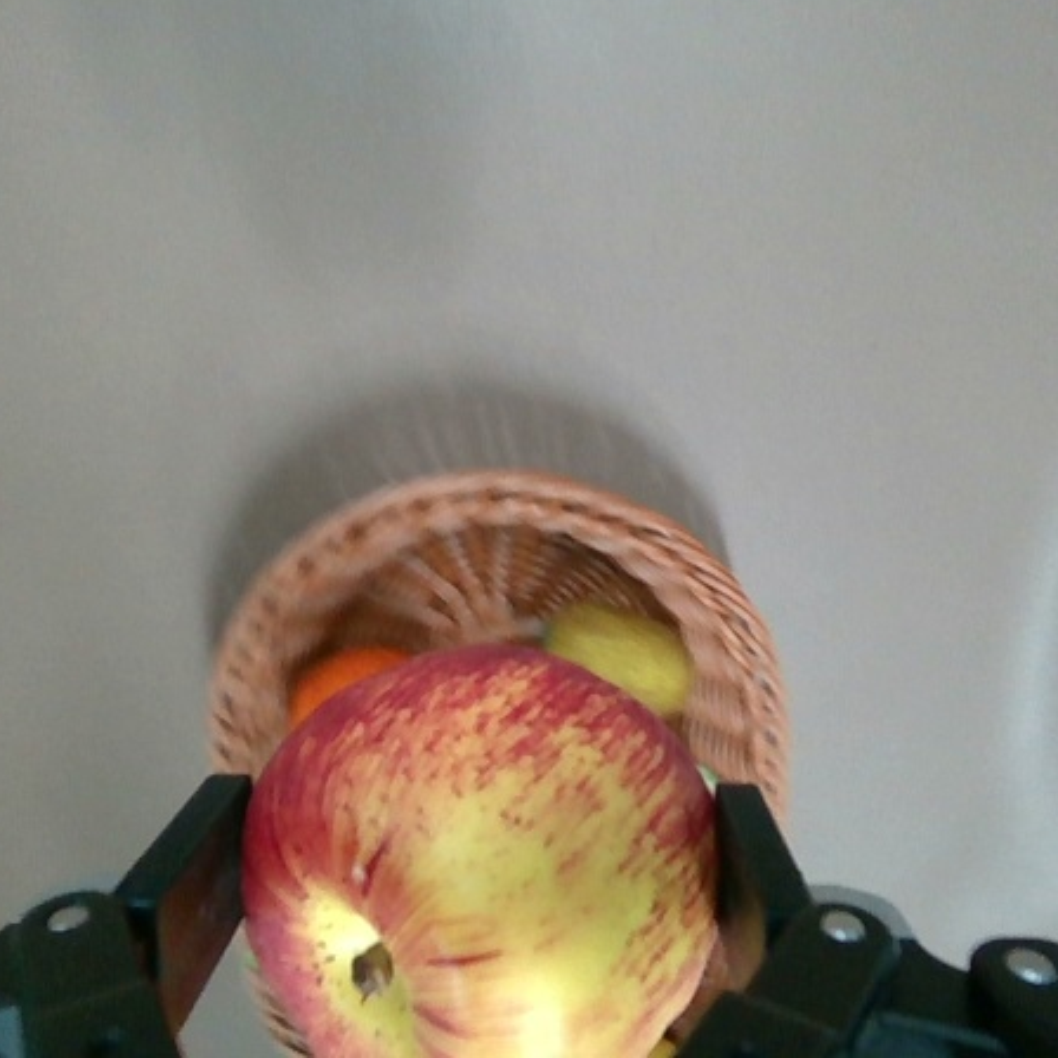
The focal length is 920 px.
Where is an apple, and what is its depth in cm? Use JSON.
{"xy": [478, 870], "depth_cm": 11.4}
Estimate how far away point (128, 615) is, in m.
0.42
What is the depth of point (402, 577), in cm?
38.7
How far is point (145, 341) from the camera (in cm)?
38.5
